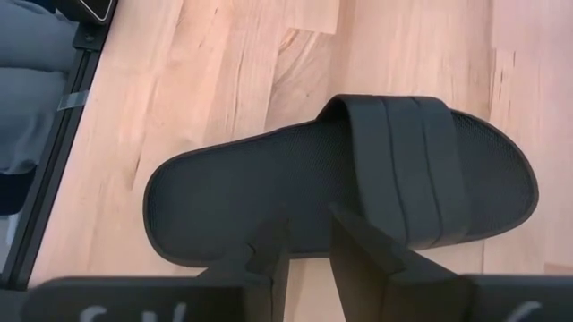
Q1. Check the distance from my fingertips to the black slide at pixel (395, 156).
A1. 8.5 cm

